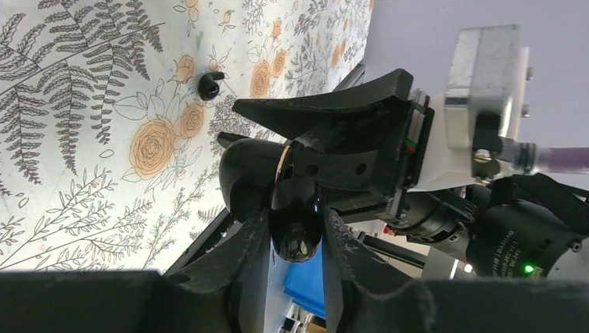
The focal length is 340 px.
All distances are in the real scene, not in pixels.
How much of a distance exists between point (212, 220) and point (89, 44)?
0.200 meters

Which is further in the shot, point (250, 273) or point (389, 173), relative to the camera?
point (389, 173)

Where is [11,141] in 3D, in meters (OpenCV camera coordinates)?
(-0.119, -0.011, 0.142)

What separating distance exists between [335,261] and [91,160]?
155 mm

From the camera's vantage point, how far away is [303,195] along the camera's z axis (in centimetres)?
12.6

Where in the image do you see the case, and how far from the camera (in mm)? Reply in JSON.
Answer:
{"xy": [242, 181], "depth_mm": 136}

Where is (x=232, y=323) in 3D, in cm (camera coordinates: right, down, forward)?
(-1.2, 3.0, 6.3)

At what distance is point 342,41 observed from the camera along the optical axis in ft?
1.854

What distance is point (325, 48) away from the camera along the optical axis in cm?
49.6

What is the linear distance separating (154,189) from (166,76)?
78 millimetres

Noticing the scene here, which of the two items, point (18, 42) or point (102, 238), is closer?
point (18, 42)

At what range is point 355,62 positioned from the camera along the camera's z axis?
2.319 feet

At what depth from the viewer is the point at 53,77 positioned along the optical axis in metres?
0.150

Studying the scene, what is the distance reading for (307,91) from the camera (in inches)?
18.82

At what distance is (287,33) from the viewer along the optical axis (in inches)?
14.18

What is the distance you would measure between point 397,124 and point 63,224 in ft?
0.612

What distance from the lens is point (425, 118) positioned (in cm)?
18.7

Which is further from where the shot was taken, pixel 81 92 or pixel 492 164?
pixel 81 92
